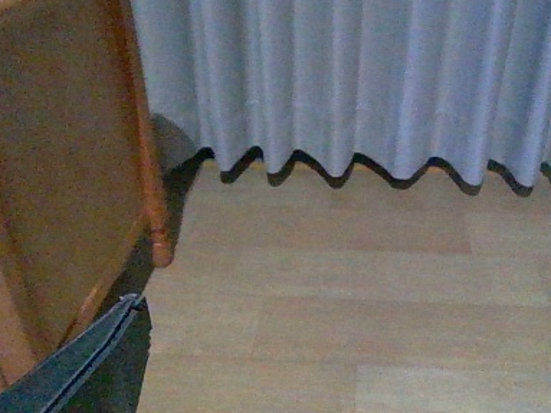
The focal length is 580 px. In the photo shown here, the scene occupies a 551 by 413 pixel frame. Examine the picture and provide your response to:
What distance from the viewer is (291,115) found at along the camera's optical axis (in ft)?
3.528

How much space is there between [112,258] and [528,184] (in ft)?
2.509

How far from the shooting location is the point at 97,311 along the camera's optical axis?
0.782 m

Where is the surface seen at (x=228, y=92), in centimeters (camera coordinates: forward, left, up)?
(105.4, 8.5, 20.8)

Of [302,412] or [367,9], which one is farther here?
[367,9]

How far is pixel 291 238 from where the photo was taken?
1.031 m

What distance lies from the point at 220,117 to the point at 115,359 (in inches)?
39.52

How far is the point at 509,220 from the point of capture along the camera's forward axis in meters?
1.025

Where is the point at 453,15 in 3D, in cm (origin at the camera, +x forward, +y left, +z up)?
(93.6, -30.2, 32.5)

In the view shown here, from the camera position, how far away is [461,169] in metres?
1.099

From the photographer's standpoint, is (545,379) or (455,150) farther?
(455,150)

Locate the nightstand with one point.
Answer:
(30,138)

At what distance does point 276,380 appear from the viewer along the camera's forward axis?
2.522 ft

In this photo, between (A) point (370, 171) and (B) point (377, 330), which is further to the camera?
(A) point (370, 171)

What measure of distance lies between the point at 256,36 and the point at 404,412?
0.657 meters

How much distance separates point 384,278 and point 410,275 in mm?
44

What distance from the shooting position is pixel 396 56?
97.9cm

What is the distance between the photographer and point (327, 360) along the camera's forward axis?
2.600 feet
